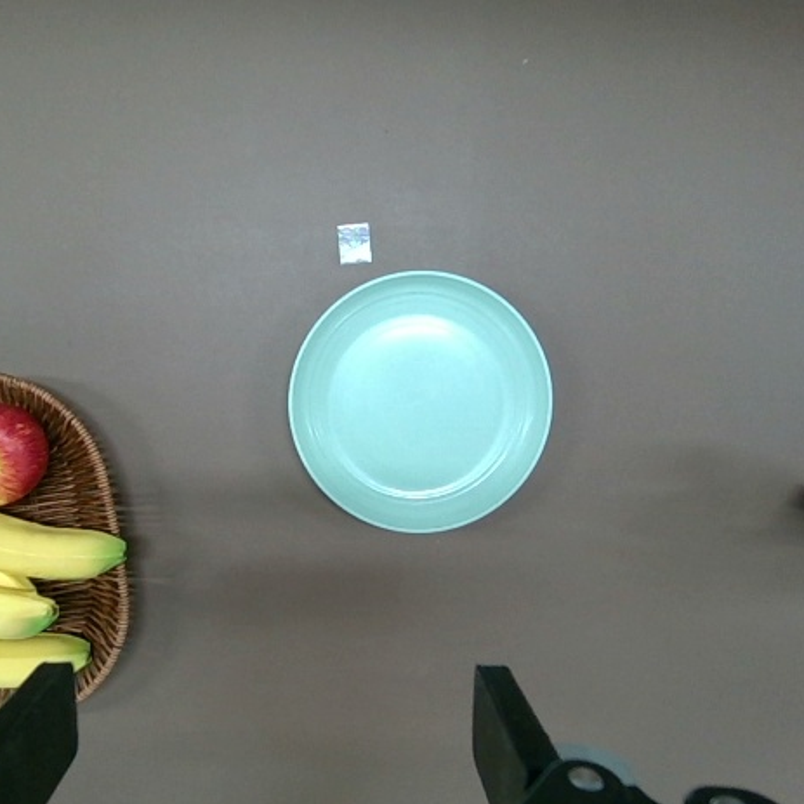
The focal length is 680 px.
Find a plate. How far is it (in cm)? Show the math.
Position in the image: (419, 400)
Opposite edges: (287, 402), (553, 402)
Size in the image = 553 - 287 = 266 px
Actual size ≈ 19.9 cm
Distance = focal length · actual size / size in the image = 680 · 19.9 / 266 = 50.9 cm
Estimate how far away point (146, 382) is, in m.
0.529
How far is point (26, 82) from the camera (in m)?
0.505
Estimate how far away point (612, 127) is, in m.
0.504
